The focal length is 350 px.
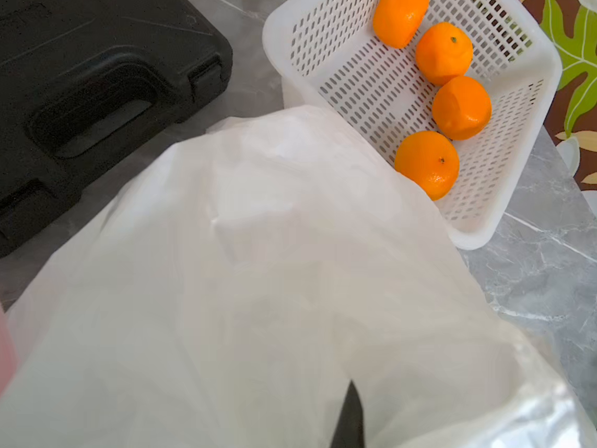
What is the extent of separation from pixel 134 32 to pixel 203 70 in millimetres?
53

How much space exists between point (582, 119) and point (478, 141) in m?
0.286

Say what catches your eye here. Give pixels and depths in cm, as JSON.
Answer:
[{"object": "black case", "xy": [3, 30], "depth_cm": 27.3}]

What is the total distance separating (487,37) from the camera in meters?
0.446

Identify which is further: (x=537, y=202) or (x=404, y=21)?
(x=537, y=202)

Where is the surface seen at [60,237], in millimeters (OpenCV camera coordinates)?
(-176, 8, 309)

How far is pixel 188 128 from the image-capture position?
1.175ft

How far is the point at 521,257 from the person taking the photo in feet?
1.424

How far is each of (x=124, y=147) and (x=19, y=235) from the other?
0.085 m

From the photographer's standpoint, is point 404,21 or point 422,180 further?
point 404,21

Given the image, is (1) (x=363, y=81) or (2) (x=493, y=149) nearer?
(2) (x=493, y=149)

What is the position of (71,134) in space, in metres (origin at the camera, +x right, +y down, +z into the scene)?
(-0.168, -0.066, 0.305)

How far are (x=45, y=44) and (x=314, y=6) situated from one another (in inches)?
8.12

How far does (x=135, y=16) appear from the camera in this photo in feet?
0.986

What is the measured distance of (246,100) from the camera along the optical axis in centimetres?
38.2

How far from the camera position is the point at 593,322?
0.441 meters

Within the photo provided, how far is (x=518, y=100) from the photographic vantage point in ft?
1.363

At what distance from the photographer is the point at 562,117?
0.544 m
